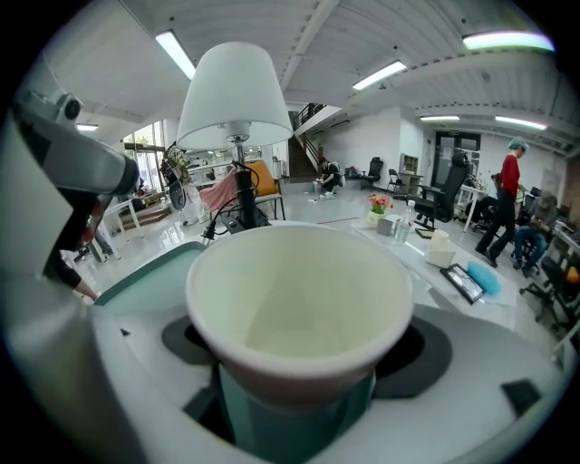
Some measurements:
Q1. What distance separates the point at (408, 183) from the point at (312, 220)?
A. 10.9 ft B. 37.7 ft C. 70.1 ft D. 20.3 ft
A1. A

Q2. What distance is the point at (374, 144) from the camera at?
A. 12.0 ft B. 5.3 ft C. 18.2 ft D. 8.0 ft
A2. A

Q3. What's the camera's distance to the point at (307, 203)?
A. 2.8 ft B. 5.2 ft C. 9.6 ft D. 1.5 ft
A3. C

